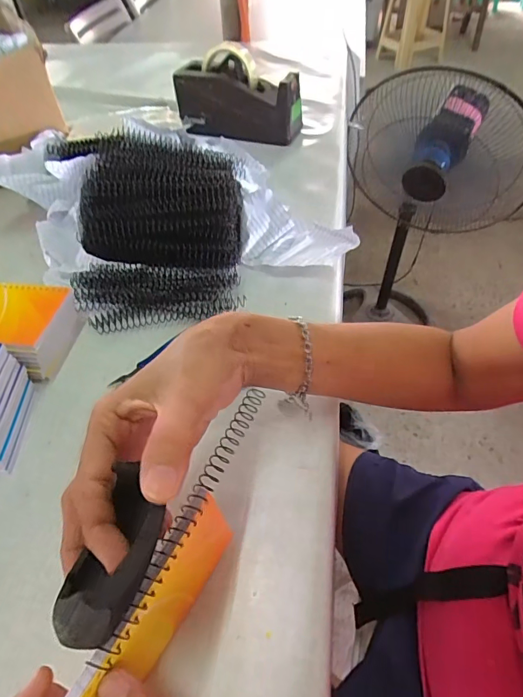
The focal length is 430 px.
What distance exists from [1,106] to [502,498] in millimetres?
737

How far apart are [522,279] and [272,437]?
155.8 centimetres

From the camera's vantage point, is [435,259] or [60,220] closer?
[60,220]

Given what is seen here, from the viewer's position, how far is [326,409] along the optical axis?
37.1cm

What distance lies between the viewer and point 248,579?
0.941ft

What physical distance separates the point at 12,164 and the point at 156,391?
0.44 meters

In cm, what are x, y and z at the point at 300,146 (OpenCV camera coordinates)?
(6.3, -32.2, 68.3)

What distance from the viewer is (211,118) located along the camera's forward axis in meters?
0.68

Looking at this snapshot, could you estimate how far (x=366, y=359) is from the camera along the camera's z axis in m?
0.33

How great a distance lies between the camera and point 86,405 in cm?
38.3

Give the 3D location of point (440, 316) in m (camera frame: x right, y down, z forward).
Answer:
(0.627, -0.113, 1.499)

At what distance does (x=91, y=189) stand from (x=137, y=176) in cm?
5.0

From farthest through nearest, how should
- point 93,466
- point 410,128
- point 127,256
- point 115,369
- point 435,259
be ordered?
point 435,259, point 410,128, point 127,256, point 115,369, point 93,466

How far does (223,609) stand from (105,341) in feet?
0.88

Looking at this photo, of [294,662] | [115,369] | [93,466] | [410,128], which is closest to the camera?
[93,466]

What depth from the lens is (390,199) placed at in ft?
3.57

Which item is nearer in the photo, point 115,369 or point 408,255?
point 115,369

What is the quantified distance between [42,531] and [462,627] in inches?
12.88

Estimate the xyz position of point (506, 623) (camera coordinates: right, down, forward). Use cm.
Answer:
(17.7, 19.9, 30.9)

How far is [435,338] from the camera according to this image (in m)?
0.35

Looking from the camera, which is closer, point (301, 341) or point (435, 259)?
point (301, 341)

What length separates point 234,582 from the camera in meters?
0.29

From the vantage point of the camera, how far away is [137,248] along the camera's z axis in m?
0.45
